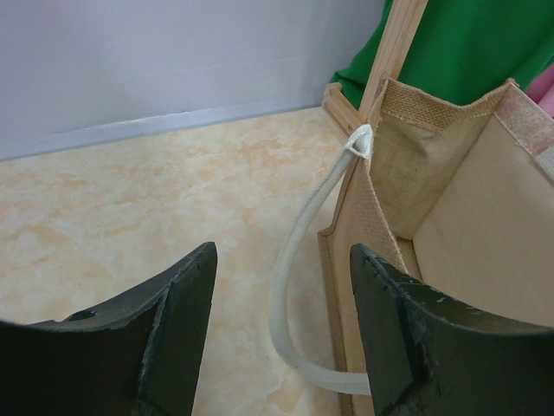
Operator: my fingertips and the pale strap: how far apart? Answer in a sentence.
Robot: The distance from the fingertips to the pale strap is 12.3 centimetres.
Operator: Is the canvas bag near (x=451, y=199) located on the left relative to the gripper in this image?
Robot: no
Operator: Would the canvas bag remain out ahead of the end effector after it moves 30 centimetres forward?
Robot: no
